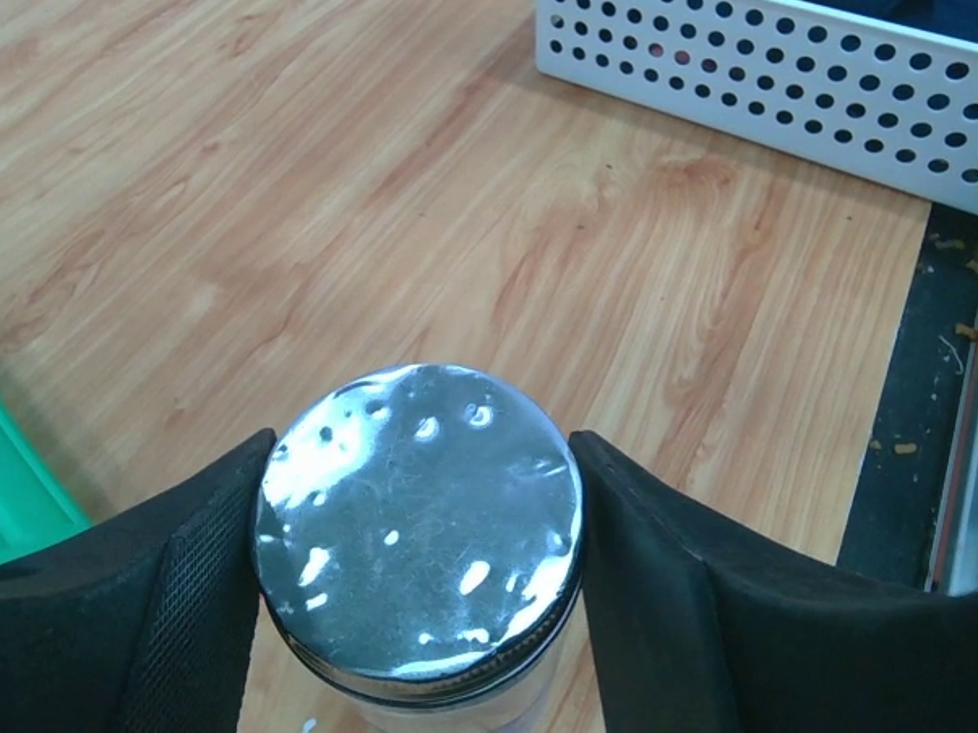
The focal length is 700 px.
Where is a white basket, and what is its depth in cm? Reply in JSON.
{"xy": [960, 120], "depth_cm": 31.3}
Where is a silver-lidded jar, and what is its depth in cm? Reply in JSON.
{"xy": [416, 542], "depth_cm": 10.8}
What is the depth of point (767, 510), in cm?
26.6
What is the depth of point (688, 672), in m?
0.079
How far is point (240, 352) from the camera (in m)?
0.323
